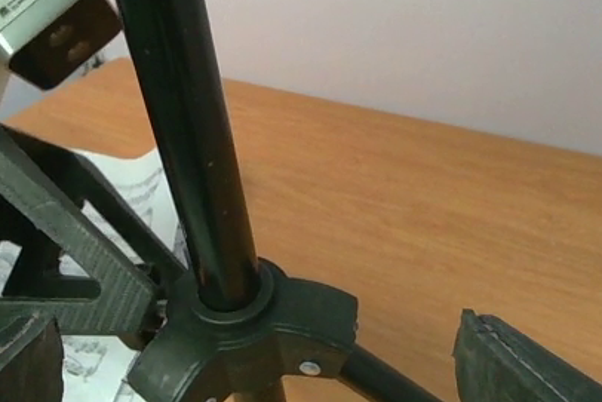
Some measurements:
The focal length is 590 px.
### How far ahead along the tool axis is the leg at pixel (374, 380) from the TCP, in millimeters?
52

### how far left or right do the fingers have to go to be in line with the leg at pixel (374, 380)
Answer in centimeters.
right by 3.4

